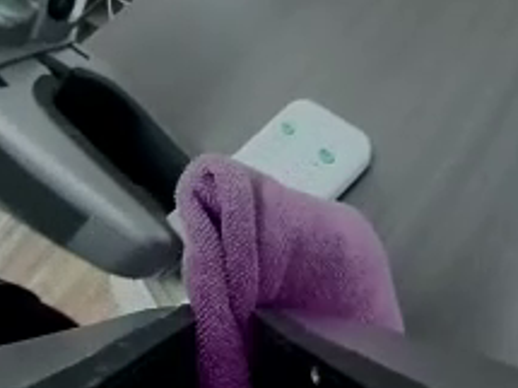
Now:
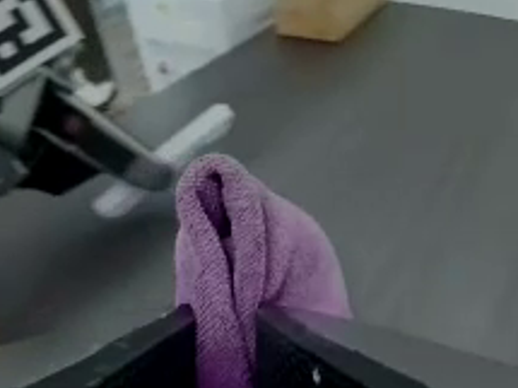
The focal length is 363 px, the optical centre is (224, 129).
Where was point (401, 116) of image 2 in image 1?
out of view
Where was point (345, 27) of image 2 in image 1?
out of view
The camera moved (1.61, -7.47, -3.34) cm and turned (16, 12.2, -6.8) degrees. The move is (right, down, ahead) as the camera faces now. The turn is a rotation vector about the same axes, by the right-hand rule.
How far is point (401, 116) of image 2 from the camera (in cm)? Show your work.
Same point in image 1: out of view, so can't triangulate
Depth ≈ 36.9 cm
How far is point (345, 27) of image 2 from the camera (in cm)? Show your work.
Same point in image 1: out of view, so can't triangulate
Depth ≈ 54.9 cm
